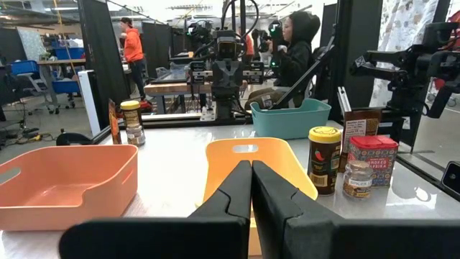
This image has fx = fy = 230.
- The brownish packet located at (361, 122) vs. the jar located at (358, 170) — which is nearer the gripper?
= jar
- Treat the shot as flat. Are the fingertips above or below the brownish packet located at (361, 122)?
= below
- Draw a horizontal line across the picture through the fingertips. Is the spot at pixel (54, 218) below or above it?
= below
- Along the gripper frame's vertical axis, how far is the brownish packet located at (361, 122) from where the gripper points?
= down 7.3 cm
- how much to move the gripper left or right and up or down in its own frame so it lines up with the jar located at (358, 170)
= right 18.6 cm, down 12.3 cm
